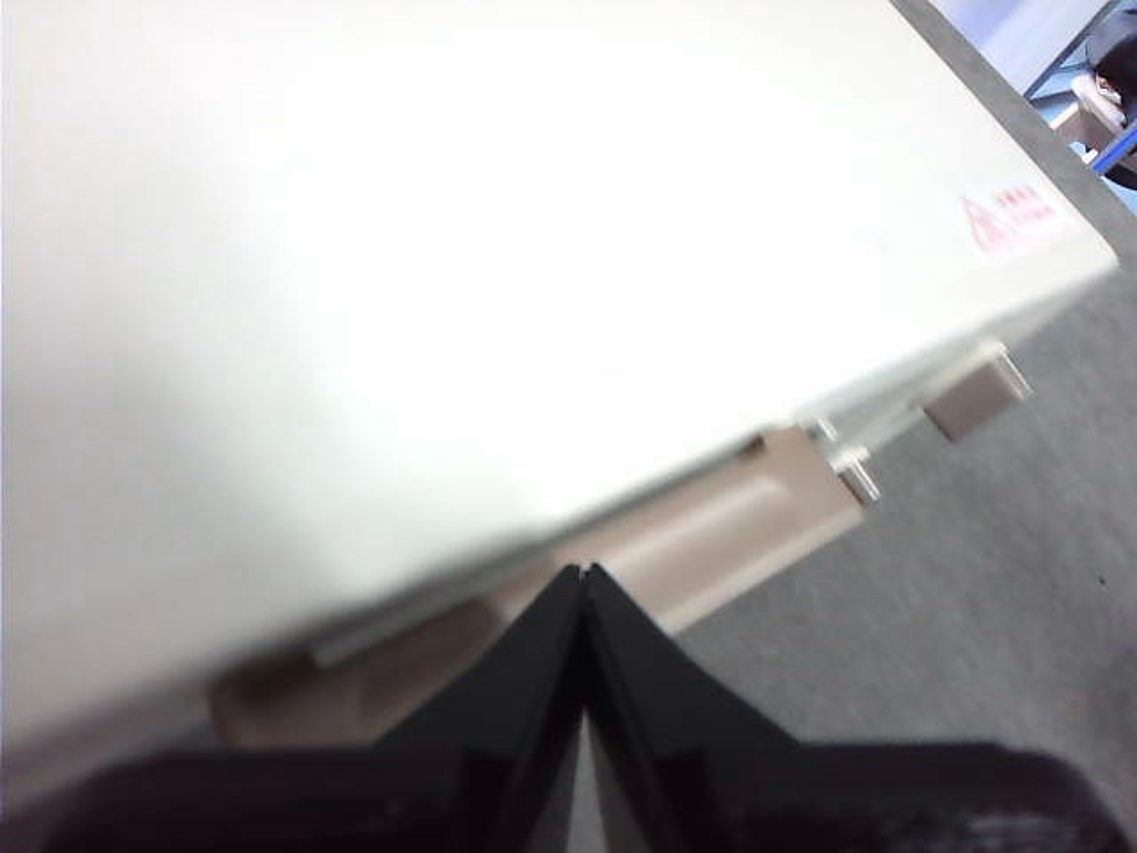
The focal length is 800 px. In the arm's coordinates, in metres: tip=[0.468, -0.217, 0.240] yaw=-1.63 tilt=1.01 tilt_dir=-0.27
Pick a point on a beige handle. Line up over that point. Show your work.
Beige handle: at (709, 534)
Spot straight below the gripper: (555, 661)
Gap right in the image ~ 0.036 m
Gap up in the image ~ 0.034 m
Image right, in the arm's axes = (cos(yaw), sin(yaw)) = (cos(-1.63), sin(-1.63)) = (-0.059, -0.998)
Image up, in the arm's axes = (-sin(yaw), cos(yaw)) = (0.998, -0.059)
Move = gap right * image right + gap up * image up = 0.036 * (-0.059, -0.998) + 0.034 * (0.998, -0.059) = (0.032, -0.038) m
Goal = tip + move = (0.468, -0.217) + (0.032, -0.038) = (0.500, -0.255) m
Length of the move = sqrt(0.032**2 + (-0.038)**2) = 0.050 m
Lined up already (within 0.02 m)? 0.050 >= 0.02, so no
